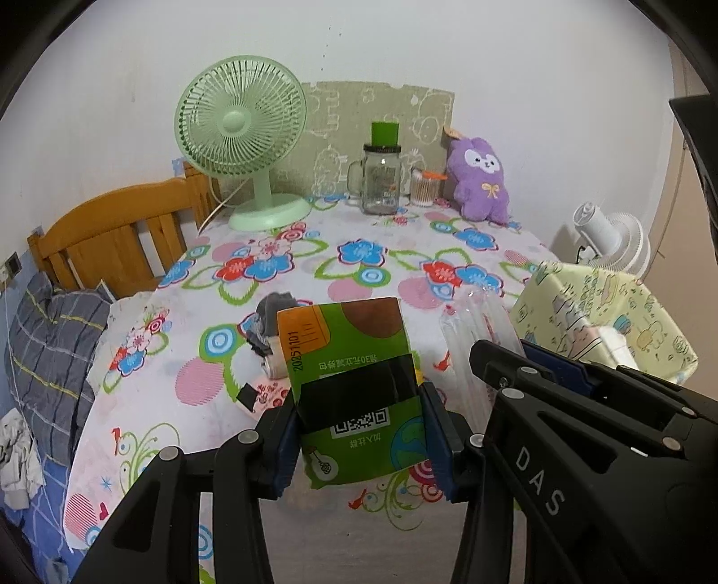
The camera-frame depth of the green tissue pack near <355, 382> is 4 in.
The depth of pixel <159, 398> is 8 in.
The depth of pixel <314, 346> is 4 in.
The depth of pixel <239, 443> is 3 in.
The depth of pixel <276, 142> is 14 in.
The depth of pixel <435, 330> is 11 in.
